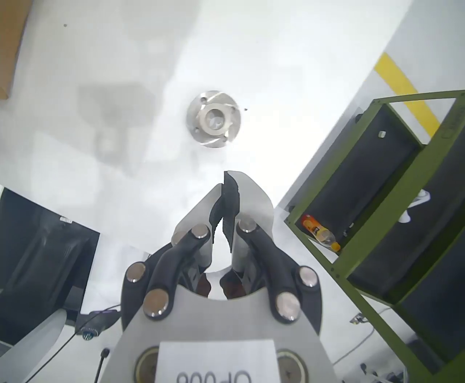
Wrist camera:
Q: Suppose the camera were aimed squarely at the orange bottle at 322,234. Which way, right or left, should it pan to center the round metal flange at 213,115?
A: left
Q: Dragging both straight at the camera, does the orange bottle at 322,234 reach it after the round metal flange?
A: yes
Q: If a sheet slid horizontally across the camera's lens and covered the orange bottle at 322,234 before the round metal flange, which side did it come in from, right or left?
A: right
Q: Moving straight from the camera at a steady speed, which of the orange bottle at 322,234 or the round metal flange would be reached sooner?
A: the round metal flange
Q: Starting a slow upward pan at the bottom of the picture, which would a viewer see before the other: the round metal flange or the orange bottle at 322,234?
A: the orange bottle
